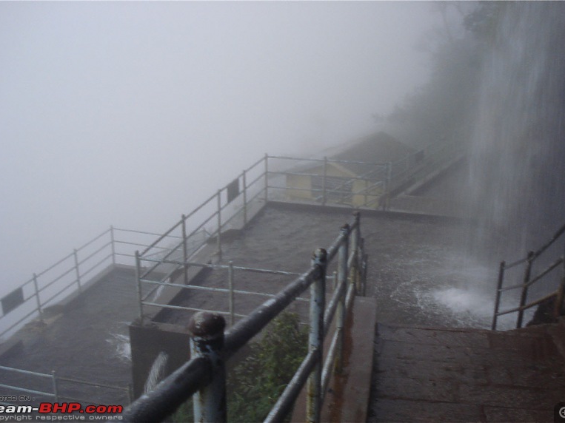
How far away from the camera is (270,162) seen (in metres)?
53.7

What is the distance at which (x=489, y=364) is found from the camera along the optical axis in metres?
3.85

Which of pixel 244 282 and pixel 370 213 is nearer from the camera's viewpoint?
pixel 244 282

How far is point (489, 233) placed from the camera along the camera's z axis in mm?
10390

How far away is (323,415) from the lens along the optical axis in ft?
9.71

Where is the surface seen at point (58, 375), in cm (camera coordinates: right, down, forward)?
(-417, 306, 919)

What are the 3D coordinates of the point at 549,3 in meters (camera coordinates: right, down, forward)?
(7.10, -5.53, 13.14)

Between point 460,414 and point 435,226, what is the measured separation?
7.80m

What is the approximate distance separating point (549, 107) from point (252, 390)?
425 inches

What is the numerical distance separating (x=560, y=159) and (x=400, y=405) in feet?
31.8

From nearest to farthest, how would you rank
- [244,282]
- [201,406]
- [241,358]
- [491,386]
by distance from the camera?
[201,406] → [491,386] → [241,358] → [244,282]

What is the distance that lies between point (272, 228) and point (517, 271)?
4.88 metres

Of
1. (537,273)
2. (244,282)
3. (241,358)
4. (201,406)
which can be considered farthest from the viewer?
(537,273)

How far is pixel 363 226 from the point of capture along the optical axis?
10603 millimetres

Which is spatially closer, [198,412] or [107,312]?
[198,412]

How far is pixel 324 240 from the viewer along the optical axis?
31.9 ft

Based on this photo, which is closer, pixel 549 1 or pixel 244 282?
pixel 244 282

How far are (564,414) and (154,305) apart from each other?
5.27m

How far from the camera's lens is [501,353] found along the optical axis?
13.2 ft

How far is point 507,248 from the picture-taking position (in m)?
10.2

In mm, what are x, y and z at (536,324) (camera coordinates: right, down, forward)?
(2512, 1117, 4896)

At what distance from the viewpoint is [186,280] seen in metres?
7.93

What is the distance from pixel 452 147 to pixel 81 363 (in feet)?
71.5
